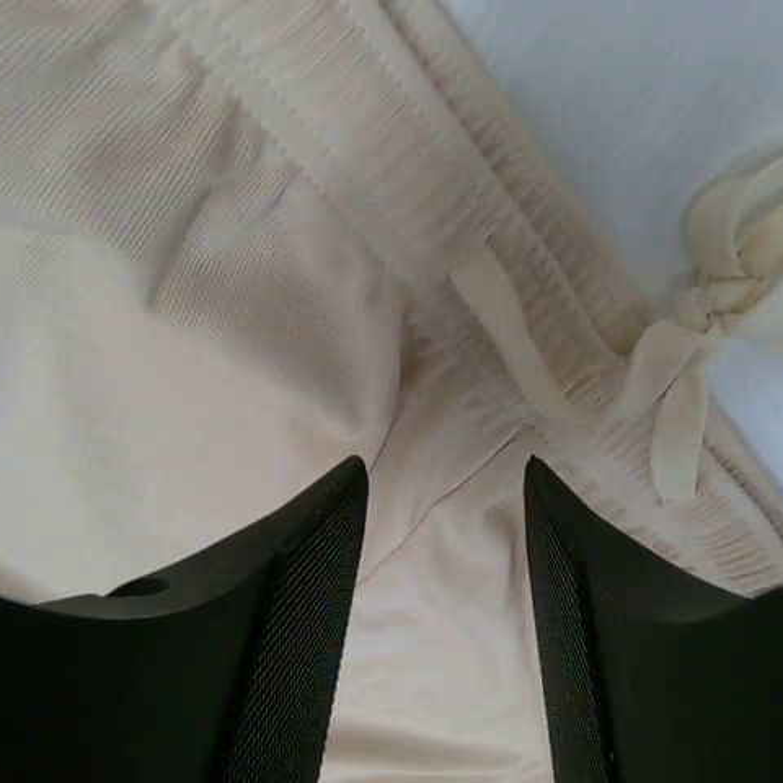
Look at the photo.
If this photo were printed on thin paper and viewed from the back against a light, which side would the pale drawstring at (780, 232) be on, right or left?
left
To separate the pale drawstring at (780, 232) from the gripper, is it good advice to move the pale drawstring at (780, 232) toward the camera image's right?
yes
